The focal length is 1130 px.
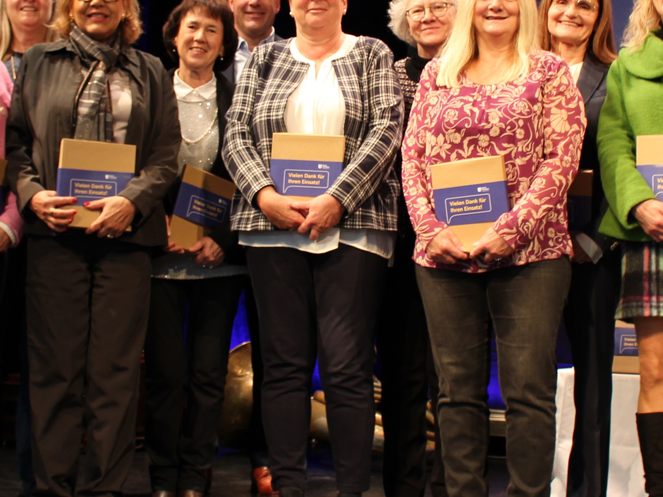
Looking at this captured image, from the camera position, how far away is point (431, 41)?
3317 mm

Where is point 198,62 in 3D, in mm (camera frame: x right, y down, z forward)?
(-408, -572, 3468)

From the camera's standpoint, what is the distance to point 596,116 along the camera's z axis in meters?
2.98

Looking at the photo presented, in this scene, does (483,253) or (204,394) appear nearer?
(483,253)

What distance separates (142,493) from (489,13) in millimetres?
2048

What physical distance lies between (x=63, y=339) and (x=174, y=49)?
114cm

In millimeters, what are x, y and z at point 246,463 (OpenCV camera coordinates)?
(-363, 919, 4917)

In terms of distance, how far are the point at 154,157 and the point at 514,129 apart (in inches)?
39.9

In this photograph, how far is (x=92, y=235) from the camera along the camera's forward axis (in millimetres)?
2989

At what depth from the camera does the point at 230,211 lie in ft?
11.0

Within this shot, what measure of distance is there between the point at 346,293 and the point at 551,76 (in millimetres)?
759

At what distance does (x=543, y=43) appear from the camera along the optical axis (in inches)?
122

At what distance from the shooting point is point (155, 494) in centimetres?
329

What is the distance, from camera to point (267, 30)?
381 centimetres

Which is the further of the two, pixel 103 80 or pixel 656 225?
pixel 103 80

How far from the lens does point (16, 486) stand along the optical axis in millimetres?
4033

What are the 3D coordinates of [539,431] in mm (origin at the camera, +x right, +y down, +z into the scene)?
(496, 436, 2700)

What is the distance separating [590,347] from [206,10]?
1520mm

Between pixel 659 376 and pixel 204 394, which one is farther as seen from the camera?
pixel 204 394

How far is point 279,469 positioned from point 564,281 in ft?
3.02

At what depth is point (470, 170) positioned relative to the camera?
265 cm
